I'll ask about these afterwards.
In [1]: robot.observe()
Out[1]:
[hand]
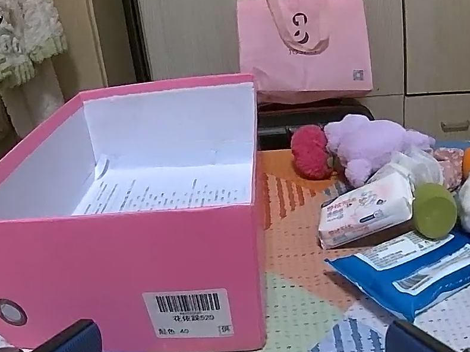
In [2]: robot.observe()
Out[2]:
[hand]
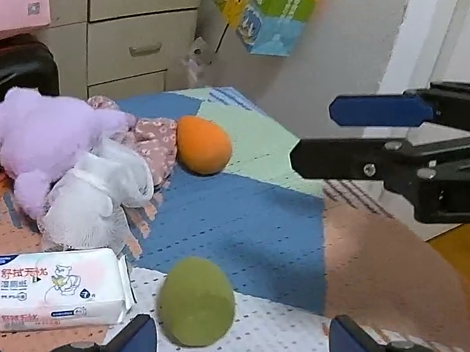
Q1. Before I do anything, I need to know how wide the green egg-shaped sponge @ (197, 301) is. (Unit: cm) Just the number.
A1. 4.4

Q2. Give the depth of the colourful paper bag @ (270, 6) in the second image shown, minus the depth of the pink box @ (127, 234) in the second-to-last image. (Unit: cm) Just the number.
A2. 57.7

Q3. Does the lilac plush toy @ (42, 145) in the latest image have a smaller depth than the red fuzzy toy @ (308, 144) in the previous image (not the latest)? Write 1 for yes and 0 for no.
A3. 1

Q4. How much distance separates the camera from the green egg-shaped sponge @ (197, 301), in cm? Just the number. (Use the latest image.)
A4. 23.0

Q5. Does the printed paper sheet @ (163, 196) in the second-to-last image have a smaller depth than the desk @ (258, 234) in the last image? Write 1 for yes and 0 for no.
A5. 0

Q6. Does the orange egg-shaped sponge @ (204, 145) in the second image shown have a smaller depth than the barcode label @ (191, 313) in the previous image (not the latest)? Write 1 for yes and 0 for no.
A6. 0

